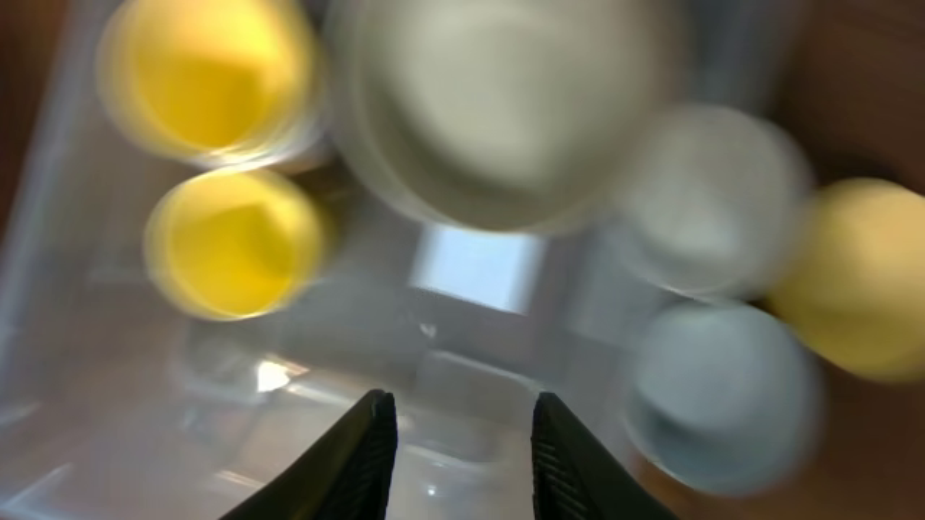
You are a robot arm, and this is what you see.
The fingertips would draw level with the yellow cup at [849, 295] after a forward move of 0.230 metres.
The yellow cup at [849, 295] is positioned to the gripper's right.
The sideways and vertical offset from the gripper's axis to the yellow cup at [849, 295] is 0.287 metres to the right and 0.096 metres down.
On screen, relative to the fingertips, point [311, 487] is lower.
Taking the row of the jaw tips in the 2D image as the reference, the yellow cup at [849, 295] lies above it.
